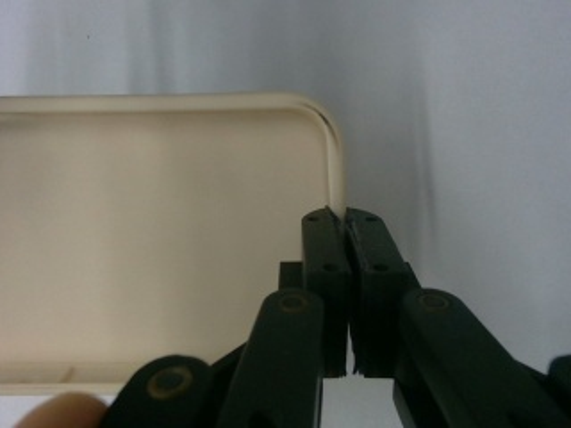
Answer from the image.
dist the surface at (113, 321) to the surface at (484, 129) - 0.154 m.
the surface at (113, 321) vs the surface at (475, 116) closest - The surface at (475, 116).
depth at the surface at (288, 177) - 0.118 m.
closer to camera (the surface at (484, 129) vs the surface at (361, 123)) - The surface at (484, 129).
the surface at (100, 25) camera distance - 0.223 m.
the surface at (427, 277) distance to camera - 0.141 m.
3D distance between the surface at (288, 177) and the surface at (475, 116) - 0.071 m.
